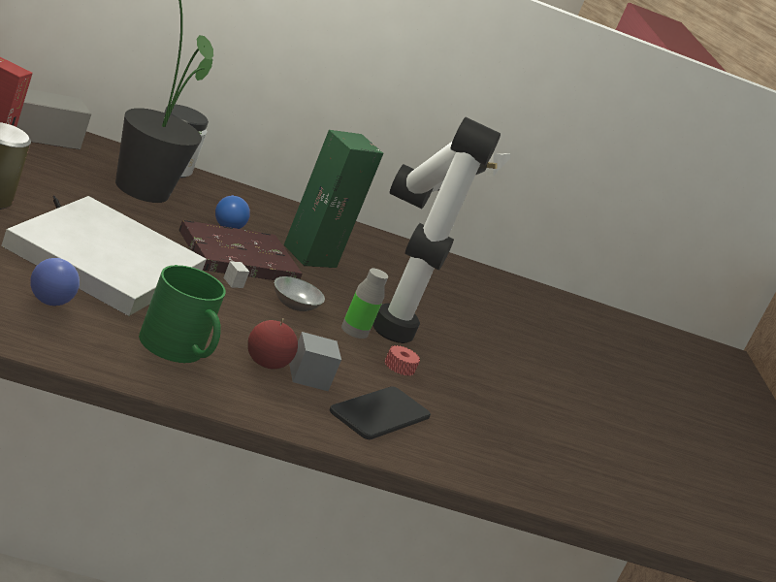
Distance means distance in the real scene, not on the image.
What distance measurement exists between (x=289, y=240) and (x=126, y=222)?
1.032 feet

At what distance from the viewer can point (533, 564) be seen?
3052 millimetres

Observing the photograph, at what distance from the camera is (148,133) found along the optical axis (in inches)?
91.19

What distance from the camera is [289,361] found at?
2.017 meters

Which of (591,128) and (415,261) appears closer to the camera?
(415,261)

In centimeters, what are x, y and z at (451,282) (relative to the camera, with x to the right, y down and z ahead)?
(11.2, -1.4, 256.4)

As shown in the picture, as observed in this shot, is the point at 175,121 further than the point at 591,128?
No

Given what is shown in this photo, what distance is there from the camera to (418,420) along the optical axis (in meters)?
2.051

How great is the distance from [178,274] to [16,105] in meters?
0.468

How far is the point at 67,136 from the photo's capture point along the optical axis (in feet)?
7.986

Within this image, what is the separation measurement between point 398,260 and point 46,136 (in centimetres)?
63.4

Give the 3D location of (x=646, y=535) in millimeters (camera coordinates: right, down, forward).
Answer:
(357, 338, 2019)

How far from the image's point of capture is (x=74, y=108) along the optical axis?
2.423m

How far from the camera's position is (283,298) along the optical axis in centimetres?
220.4

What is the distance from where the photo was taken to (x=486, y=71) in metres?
2.578

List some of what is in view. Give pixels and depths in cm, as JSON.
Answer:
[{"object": "block", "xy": [54, 119], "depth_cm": 240.7}]

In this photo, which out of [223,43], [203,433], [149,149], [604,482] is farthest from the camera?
[223,43]

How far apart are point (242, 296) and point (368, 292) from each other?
189mm
